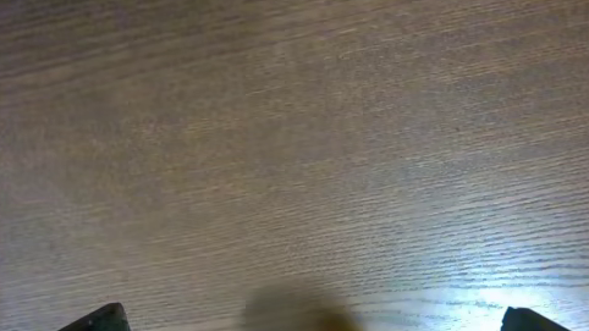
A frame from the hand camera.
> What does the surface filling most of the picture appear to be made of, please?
It appears to be made of wood, or a material with a wood-grain finish.
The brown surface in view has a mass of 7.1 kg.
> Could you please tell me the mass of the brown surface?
The brown surface has a mass of 7.1 kg.
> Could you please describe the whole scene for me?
The view is mostly filled by a brown surface with a wood-grain pattern, with a bright, bluish-white reflection toward the lower right. Dark gripper tips show at the lower left and lower right edges. A blurry dark shape with a yellowish-brown patch sits at the bottom, near the middle.
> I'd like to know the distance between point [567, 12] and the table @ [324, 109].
135 mm
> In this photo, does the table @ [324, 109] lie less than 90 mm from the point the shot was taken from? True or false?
false
